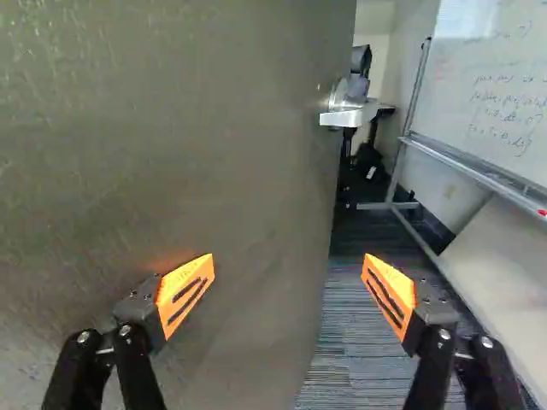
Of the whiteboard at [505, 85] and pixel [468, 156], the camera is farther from pixel [468, 156].
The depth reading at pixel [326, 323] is 1028 millimeters.
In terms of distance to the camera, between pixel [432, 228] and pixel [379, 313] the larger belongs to pixel [432, 228].
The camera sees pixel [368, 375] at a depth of 848 millimeters.
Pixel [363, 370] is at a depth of 864 millimeters.
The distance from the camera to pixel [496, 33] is 771 millimeters.
